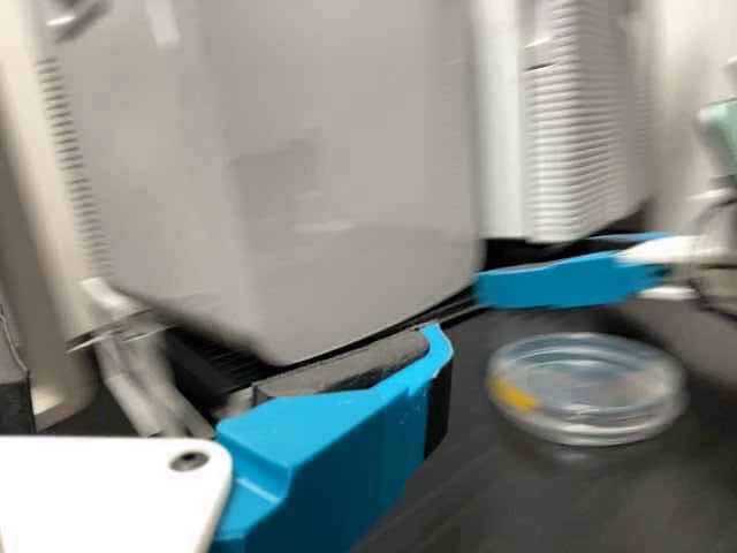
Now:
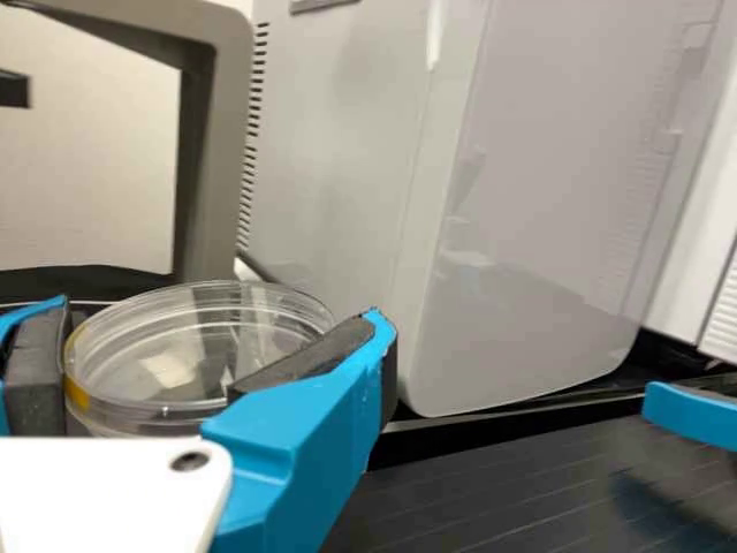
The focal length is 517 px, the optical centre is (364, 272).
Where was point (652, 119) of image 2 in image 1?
[406, 52]
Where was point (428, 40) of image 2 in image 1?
[165, 27]
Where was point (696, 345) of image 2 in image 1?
[523, 237]
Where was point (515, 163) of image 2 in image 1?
[280, 113]
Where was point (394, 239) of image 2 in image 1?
[202, 210]
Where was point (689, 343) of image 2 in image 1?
[518, 238]
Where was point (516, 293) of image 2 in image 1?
[331, 228]
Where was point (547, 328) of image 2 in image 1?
[378, 255]
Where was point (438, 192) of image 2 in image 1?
[216, 155]
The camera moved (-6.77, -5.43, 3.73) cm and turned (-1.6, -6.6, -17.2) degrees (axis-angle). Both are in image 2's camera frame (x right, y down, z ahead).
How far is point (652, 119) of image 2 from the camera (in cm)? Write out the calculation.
In image 1: (406, 52)
Lens distortion: small
Without the rotation = (406, 52) rotated by (1.6, 6.6, 17.2) degrees = (535, 62)
Disparity in x = 535 - 652 = -117 px
Pixels from centre = 535 - 364 = 171 px
Depth = (focal length * move right - pixels from centre * move ahead) / disparity = (517 * (-6.77) - 171 * 3.73) / (-117) = (-3500.09 - 637.83) / (-117) = -4137.92 / (-117) = 35.4 cm
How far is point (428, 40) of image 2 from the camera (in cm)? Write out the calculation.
In image 1: (165, 27)
Lens distortion: small
Without the rotation = (165, 27) rotated by (1.6, 6.6, 17.2) degrees = (309, -22)
Disparity in x = 309 - 428 = -119 px
Pixels from centre = 309 - 364 = -55 px
Depth = (focal length * move right - pixels from centre * move ahead) / disparity = (517 * (-6.77) - (-55) * 3.73) / (-119) = (-3500.09 - (-205.15)) / (-119) = -3294.94 / (-119) = 27.7 cm
